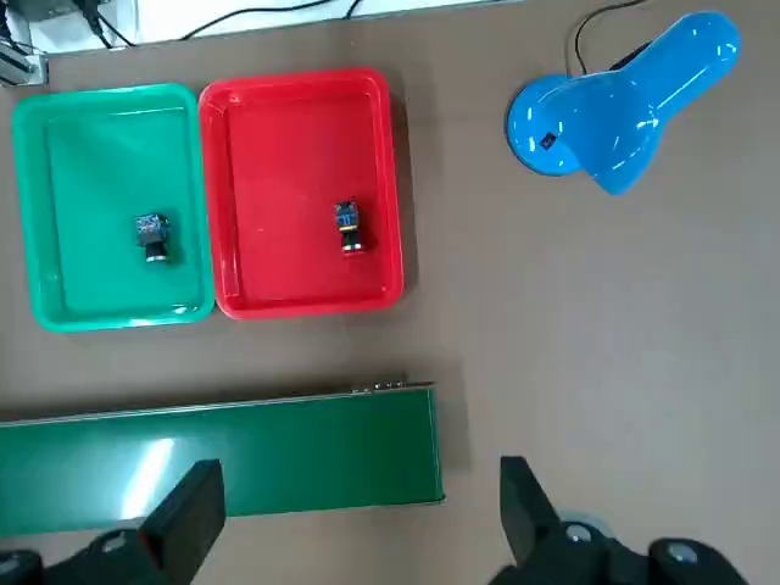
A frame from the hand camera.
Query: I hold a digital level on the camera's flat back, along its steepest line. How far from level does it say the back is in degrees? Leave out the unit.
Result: 2
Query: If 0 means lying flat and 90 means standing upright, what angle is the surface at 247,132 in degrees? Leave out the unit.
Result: 0
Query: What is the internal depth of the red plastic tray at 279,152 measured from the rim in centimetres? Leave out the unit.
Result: 3.0
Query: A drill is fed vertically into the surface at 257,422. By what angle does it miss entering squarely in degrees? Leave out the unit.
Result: 0
